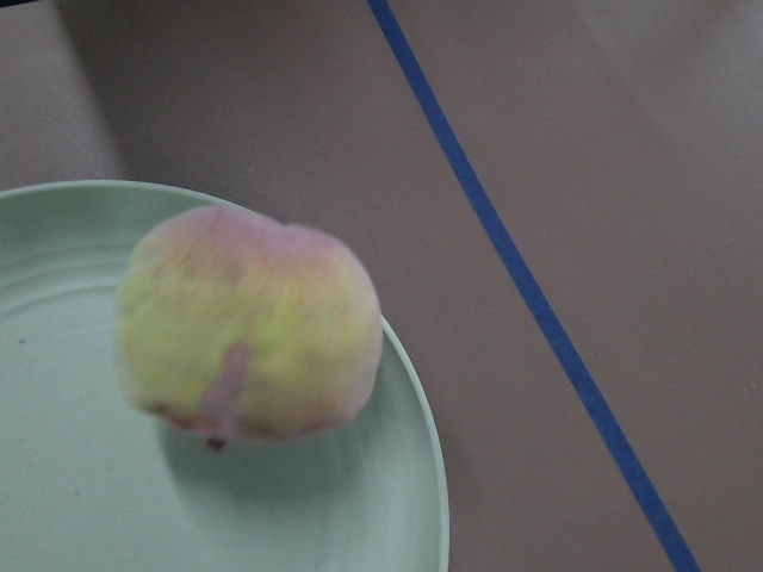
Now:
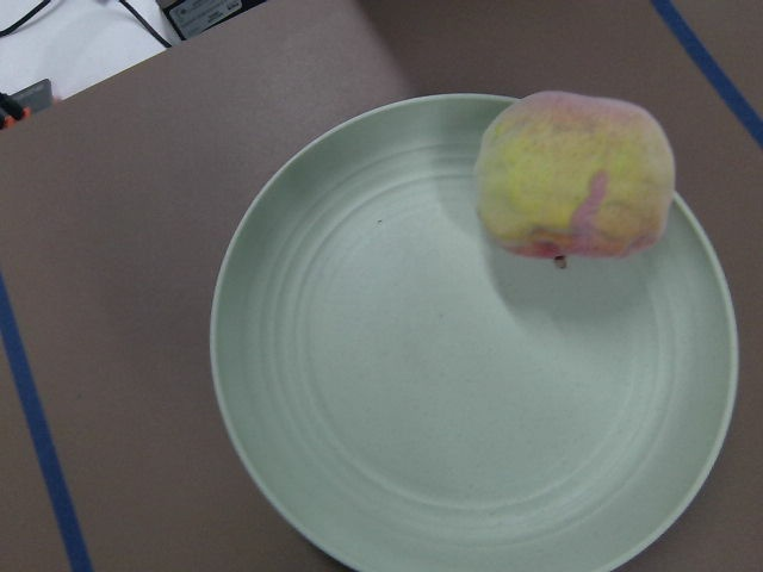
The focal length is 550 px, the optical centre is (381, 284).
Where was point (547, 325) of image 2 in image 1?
[229, 511]
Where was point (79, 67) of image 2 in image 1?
out of view
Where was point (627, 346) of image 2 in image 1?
[328, 545]
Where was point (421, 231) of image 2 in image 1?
[76, 362]
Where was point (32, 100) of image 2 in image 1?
out of view
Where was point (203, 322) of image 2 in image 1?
out of view
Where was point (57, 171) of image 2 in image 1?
out of view
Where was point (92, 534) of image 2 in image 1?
out of view
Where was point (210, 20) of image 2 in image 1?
out of view
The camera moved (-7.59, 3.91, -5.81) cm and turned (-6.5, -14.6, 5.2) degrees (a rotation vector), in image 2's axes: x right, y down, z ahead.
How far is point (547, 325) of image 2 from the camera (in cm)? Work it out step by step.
In image 1: (229, 511)
Lens distortion: small
With the camera's turn undone = (229, 511) rotated by (6.5, 14.6, -5.2) degrees = (393, 441)
Disparity in x = 393 - 547 = -154 px
Pixels from centre = 393 - 381 = 12 px
Depth = (focal length * move right - pixels from centre * move ahead) / disparity = (550 * (-7.59) - 12 * (-5.81)) / (-154) = (-4174.5 - (-69.72)) / (-154) = -4104.78 / (-154) = 26.7 cm
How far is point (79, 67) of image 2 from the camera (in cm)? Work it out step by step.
In image 1: out of view, so can't triangulate
Depth ~ 46.3 cm
